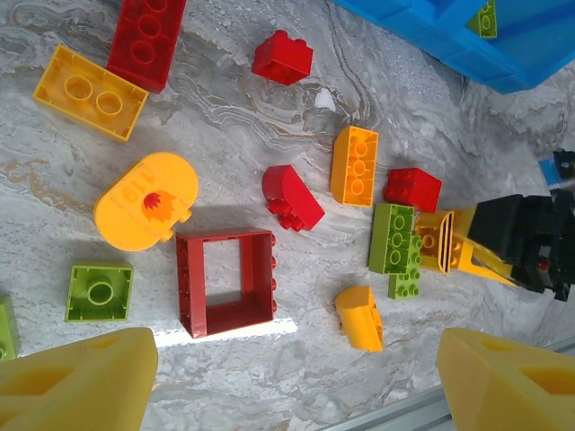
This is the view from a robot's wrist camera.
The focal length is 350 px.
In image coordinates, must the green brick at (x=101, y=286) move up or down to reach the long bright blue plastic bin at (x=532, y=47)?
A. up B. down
A. up
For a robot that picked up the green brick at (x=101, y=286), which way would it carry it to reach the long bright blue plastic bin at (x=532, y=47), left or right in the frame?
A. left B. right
B. right
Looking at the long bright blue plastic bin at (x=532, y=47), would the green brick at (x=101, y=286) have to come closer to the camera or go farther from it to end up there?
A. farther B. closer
A. farther
